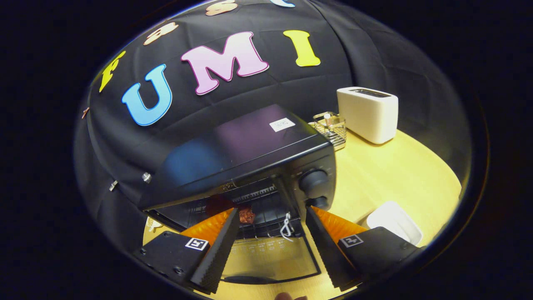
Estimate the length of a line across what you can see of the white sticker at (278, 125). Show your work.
Real size ≈ 3.0 cm
Endpoints: (271, 128), (291, 120)
Apparent size = √((291 - 271)² + (128 - 120)²) = 22 px
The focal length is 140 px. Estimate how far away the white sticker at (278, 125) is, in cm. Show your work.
Distance from the camera = focal length × real size / apparent size = 140 × 3.0 / 22 = 19.1 cm
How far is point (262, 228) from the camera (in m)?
0.233
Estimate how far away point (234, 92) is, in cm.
52.9
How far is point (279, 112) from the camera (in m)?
0.236
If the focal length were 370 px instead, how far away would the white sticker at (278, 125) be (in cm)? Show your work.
Distance from the camera = focal length × real size / apparent size = 370 × 3.0 / 22 = 50.5 cm
